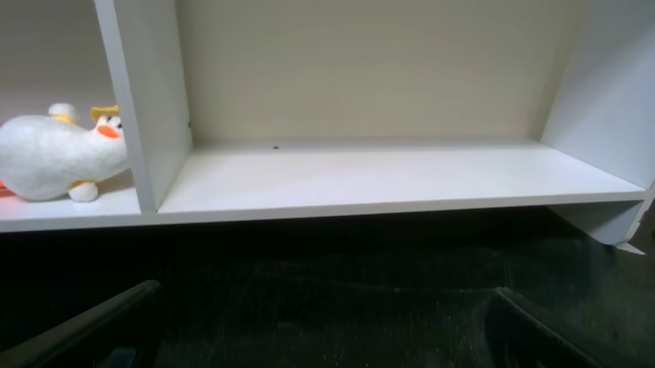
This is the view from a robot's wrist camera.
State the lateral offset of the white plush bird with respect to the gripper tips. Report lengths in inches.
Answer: 9.1 inches to the left
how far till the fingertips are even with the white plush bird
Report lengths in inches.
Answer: about 7.2 inches
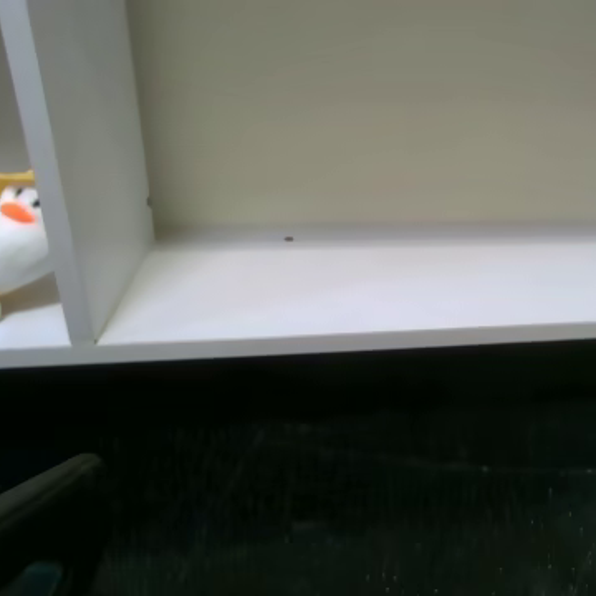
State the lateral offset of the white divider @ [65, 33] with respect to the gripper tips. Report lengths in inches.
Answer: 6.2 inches to the left
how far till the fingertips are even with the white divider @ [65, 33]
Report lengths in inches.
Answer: about 9.0 inches
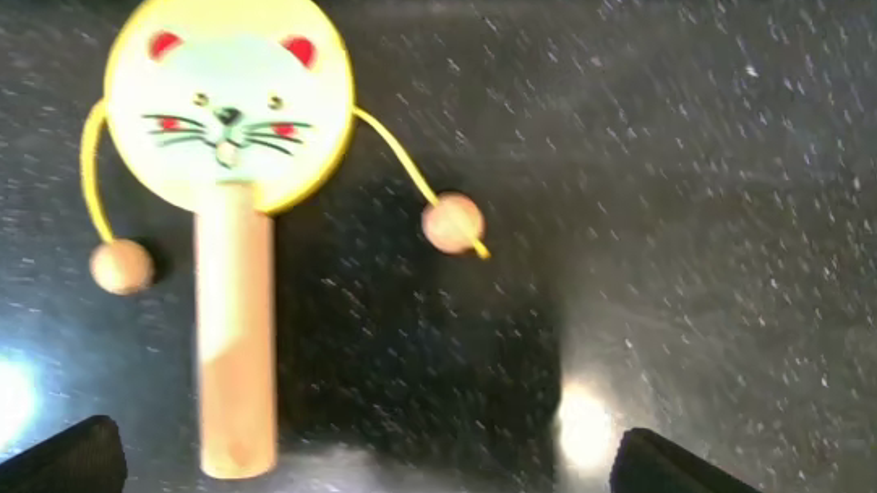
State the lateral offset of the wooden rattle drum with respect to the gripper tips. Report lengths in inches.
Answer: 1.1 inches to the left
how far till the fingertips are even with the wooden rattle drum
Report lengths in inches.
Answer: about 1.4 inches
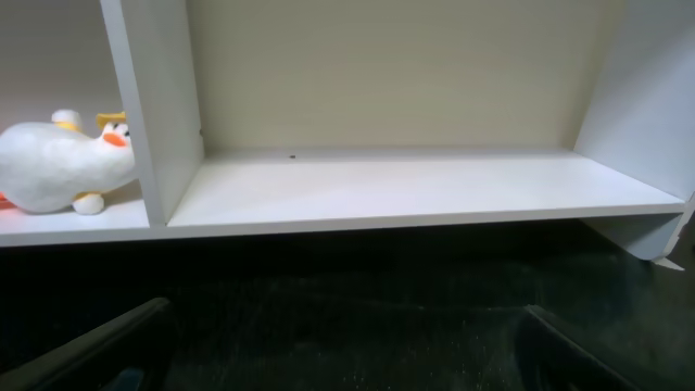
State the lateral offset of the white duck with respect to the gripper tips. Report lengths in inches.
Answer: 9.1 inches to the left
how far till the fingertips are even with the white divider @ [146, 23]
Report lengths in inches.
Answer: about 8.9 inches
